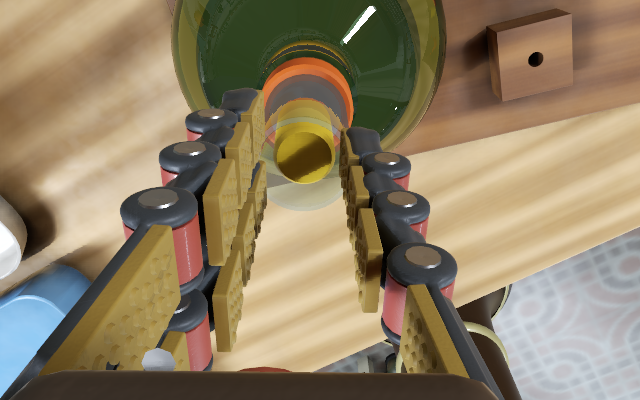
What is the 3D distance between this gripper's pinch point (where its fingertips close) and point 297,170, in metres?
0.032

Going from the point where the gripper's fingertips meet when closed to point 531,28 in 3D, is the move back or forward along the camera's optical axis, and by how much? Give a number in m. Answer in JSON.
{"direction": "forward", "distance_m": 0.252}

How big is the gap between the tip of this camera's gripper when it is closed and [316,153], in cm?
3.0

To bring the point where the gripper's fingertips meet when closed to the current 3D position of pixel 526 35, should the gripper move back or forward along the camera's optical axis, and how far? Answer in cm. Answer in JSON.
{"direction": "forward", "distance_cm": 25.5}

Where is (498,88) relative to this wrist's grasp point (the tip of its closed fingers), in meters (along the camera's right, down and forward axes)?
(0.162, -0.089, 0.284)

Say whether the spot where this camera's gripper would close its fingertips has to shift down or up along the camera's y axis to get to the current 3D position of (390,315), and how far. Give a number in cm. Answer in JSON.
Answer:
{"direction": "down", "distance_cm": 3.3}

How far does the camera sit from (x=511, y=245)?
0.570 meters

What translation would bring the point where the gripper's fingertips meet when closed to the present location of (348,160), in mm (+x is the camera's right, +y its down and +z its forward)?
(15, -4, -8)

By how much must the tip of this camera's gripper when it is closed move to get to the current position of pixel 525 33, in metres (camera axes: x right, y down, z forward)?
(0.173, -0.127, 0.254)

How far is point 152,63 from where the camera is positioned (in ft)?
1.555

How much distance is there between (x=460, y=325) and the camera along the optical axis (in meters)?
0.098

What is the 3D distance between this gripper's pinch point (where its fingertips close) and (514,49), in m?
0.330

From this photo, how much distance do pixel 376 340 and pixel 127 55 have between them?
422 millimetres

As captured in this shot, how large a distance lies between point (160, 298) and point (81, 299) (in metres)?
0.017

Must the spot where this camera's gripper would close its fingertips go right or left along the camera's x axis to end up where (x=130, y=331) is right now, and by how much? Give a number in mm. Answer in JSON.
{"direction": "left", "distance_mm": 24}

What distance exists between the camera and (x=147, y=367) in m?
0.036

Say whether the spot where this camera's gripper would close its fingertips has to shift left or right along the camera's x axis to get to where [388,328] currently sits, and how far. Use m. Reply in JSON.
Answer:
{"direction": "right", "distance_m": 0.021}

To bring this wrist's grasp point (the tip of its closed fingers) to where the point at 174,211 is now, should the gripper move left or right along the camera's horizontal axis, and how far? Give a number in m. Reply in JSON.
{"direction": "left", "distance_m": 0.022}

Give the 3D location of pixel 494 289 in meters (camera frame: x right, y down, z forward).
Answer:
(0.201, 0.103, 0.599)

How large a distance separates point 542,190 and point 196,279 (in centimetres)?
50.1
